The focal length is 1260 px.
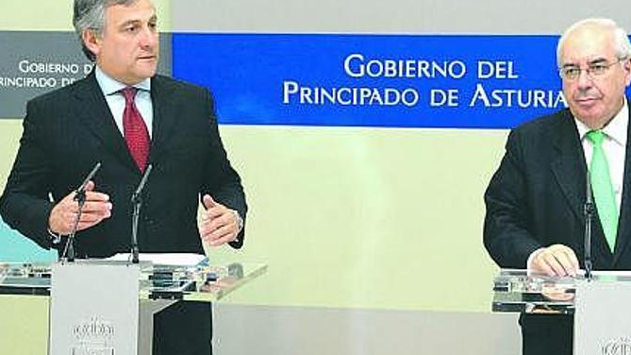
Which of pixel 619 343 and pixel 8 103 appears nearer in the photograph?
pixel 619 343

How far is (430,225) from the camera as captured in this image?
489 centimetres

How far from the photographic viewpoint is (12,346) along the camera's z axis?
208 inches

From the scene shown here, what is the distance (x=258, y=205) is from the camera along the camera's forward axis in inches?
196

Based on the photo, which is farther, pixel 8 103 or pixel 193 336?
pixel 8 103

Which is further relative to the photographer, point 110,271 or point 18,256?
point 18,256

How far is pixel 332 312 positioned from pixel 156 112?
1.52 m

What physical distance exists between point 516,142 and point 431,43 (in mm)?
1298

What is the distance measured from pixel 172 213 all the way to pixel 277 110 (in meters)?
1.33

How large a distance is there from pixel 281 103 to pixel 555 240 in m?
1.72

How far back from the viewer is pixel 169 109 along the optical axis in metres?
3.78

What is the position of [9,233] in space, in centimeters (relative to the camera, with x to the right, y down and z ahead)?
(-126, 23, 525)

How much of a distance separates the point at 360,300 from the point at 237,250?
0.54 metres

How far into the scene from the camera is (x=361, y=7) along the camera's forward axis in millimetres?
4871

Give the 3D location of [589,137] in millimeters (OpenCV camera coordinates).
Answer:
(770, -113, 3534)

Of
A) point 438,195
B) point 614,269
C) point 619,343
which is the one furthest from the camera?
point 438,195

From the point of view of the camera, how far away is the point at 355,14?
16.0ft

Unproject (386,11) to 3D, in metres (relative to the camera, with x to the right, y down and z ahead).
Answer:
(0.27, -0.64, 4.86)

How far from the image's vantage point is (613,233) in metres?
3.41

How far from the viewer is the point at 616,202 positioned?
3441 mm

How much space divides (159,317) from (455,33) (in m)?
1.82

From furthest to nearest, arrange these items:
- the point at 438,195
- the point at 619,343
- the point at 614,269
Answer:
the point at 438,195, the point at 614,269, the point at 619,343

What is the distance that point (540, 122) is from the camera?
362 cm
